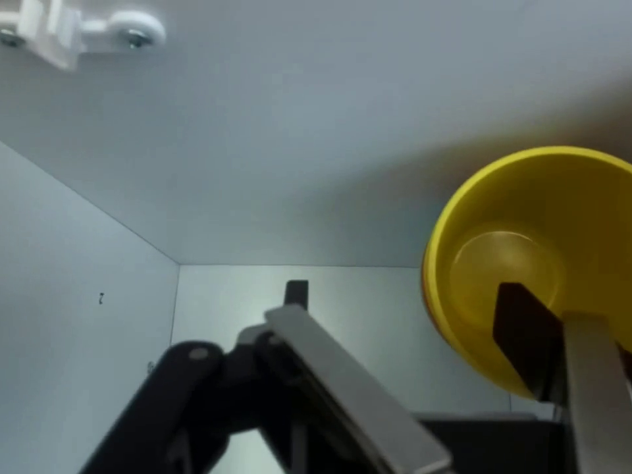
Operator: camera to pixel (127, 65) distance pls
Reply in plain English.
Robot: 0.135 m from the camera.
Operator: how far away is pixel (611, 452) from pixel (29, 351)
Reply in plain English.
Robot: About 0.216 m.
Operator: So how far is pixel (357, 376) from pixel (230, 81)? Reply in plain English.
Robot: My estimate is 0.092 m.
Operator: If you stretched a string from pixel (68, 249) straight to pixel (37, 432), how long would it be? Reply in plain English.
Robot: About 0.084 m, straight-line.
Operator: For my depth test, please say which of pixel (29, 351) and pixel (230, 81) is the farther object. Reply in plain English.
Robot: Pixel (29, 351), it's more distant.
